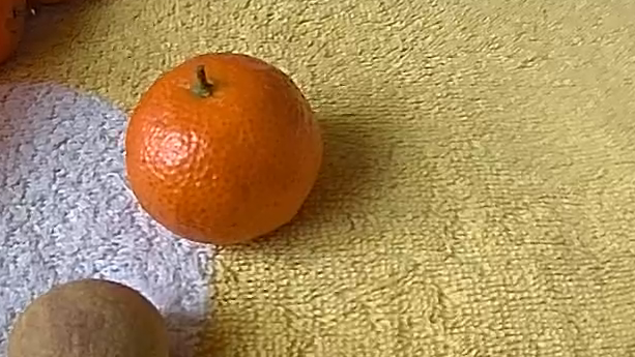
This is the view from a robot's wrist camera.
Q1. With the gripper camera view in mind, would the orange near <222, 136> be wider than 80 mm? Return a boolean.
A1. False

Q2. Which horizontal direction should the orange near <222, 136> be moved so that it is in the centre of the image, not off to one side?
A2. right

